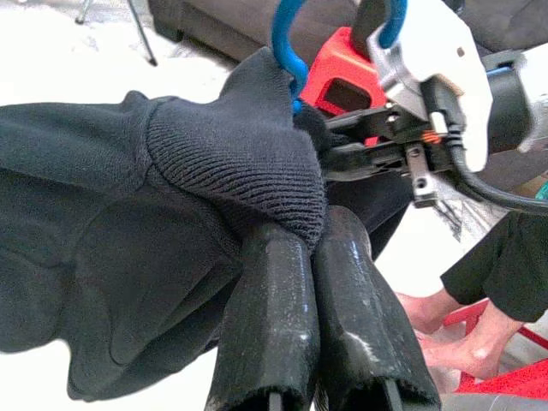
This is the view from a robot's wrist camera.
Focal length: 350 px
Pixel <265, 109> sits 5 inches from the camera.
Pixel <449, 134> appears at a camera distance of 6 inches.
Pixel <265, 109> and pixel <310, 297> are 3 inches apart.
